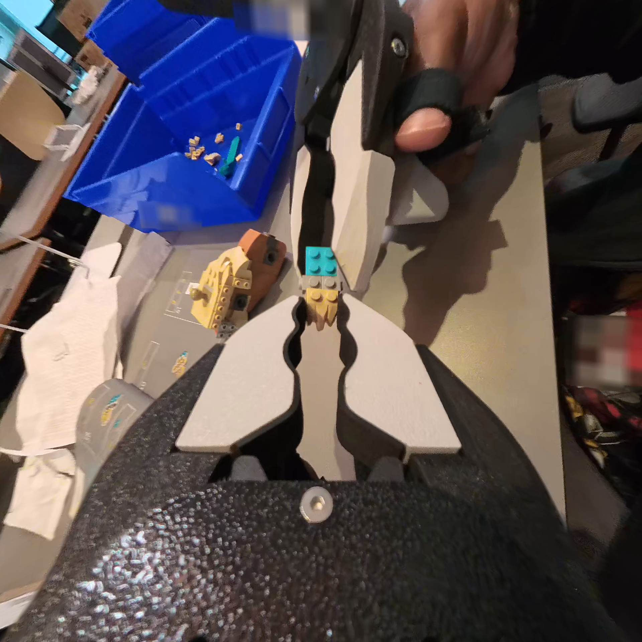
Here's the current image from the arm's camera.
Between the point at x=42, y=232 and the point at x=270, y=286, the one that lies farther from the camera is the point at x=42, y=232.
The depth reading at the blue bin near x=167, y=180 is 26.8 centimeters.
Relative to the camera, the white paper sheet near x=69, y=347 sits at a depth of 34.6 centimeters.
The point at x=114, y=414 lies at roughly 25.5 centimeters from the camera.
